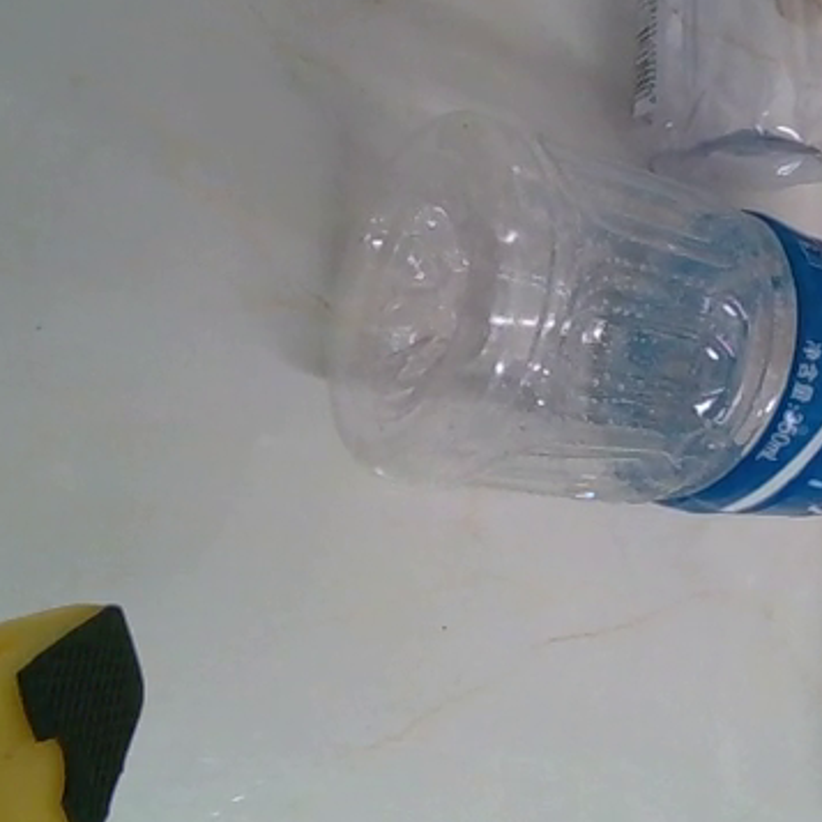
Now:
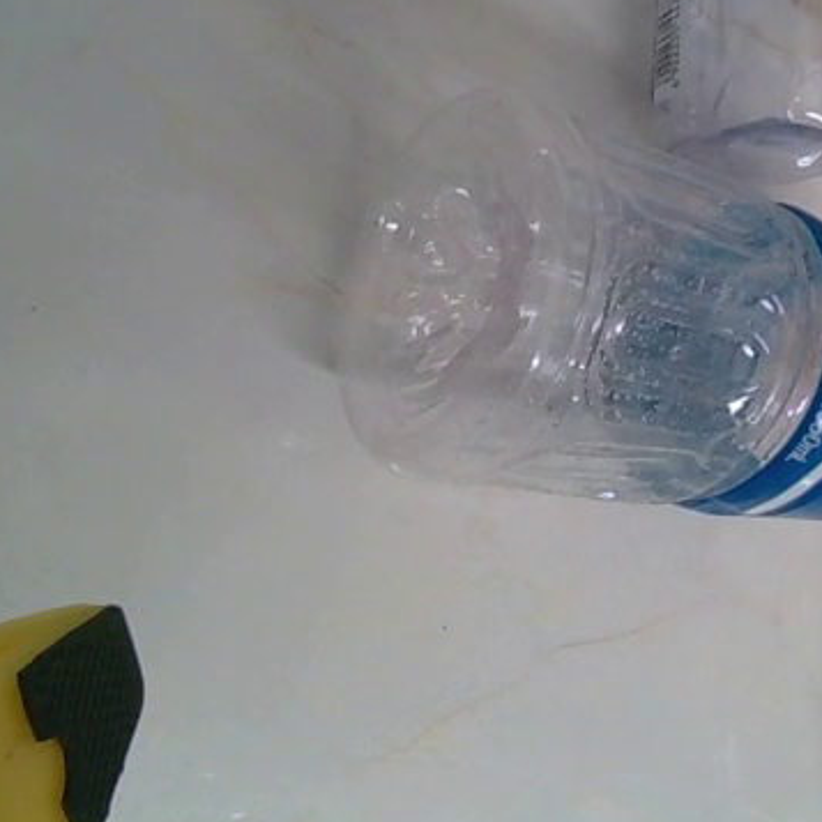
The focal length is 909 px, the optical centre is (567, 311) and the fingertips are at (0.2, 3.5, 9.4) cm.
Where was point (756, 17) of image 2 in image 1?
[734, 30]
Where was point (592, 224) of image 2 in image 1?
[551, 239]
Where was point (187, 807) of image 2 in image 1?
[188, 790]
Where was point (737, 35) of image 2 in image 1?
[714, 49]
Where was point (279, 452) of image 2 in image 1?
[269, 454]
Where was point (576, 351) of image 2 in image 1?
[540, 357]
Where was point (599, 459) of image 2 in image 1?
[573, 460]
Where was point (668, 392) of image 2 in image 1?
[635, 395]
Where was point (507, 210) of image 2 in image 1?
[477, 226]
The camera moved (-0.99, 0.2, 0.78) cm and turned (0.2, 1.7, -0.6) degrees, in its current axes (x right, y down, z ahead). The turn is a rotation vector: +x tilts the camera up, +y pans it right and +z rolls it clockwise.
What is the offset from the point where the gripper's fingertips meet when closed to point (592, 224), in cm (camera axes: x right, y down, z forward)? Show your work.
Same point in image 1: (551, 239)
Lens distortion: small
With the camera's turn undone = (551, 239) rotated by (-0.2, -1.7, 0.6) degrees = (525, 242)
Shift in x = 525 - 592 = -67 px
Pixels from centre = 525 - 567 = -42 px
Depth = (focal length * move right - pixels from centre * move ahead) / shift = (909 * (-0.99) - (-42) * 0.78) / (-67) = (-899.91 - (-32.76)) / (-67) = -867.15 / (-67) = 12.9 cm
Right of the camera = (x - centre x) * depth / focal length = (592 - 567) * 12.9 / 909 = 0.4 cm
Down from the camera = (y - centre y) * depth / focal length = (224 - 311) * 12.9 / 909 = -1.2 cm
Offset = (right, down, depth) - fingertips = (0.4, -1.2, 12.9) - (0.2, 3.5, 9.4) = (0.2, -4.7, 3.5) cm
Between the fingers? no
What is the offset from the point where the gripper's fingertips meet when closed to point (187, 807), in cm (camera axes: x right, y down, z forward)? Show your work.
Same point in image 1: (188, 790)
Lens distortion: small
With the camera's turn undone = (188, 790) rotated by (-0.2, -1.7, 0.6) degrees = (150, 796)
Shift in x = 150 - 187 = -37 px
Pixels from centre = 150 - 567 = -417 px
Depth = (focal length * move right - pixels from centre * move ahead) / shift = (909 * (-0.99) - (-417) * 0.78) / (-37) = (-899.91 - (-325.26)) / (-37) = -574.65 / (-37) = 15.5 cm
Right of the camera: about -6.6 cm
Down from the camera: about 8.6 cm
Offset = (right, down, depth) - fingertips = (-6.6, 8.6, 15.5) - (0.2, 3.5, 9.4) = (-6.8, 5.1, 6.1) cm
Between the fingers? no
